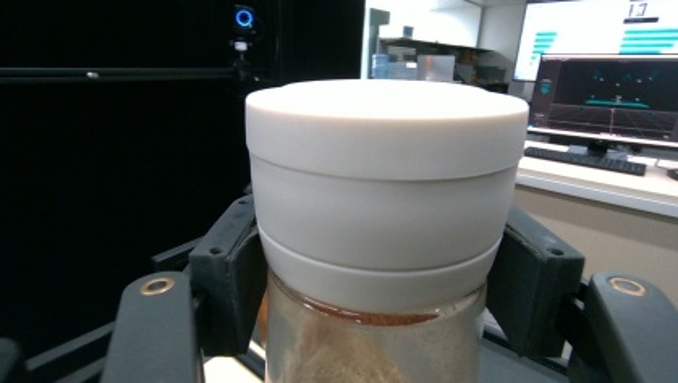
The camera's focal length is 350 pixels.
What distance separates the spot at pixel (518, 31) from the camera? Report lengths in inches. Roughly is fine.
150 inches.

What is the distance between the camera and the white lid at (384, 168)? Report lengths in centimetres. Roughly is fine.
6 centimetres.

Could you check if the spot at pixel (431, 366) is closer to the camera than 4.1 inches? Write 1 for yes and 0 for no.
1

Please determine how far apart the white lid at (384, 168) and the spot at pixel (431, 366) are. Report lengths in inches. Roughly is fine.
2 inches.

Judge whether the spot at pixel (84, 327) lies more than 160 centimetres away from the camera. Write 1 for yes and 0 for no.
0

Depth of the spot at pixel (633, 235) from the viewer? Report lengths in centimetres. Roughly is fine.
121 centimetres.

